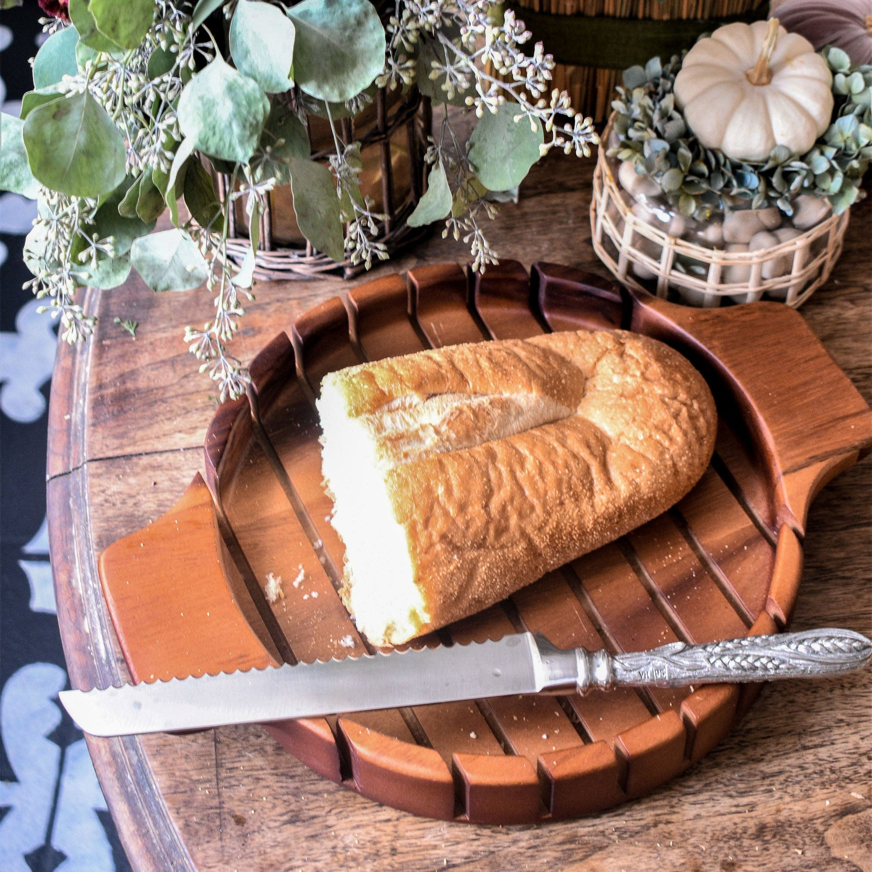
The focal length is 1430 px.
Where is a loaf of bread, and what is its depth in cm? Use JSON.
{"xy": [499, 466], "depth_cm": 65.6}
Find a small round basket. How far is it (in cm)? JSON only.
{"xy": [707, 262], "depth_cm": 73.8}
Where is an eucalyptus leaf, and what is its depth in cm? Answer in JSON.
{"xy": [75, 146], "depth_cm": 58.8}
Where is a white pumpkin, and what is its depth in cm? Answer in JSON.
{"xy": [755, 90], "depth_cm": 72.0}
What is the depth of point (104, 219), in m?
0.657
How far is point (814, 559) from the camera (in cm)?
69.5
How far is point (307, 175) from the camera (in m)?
0.633
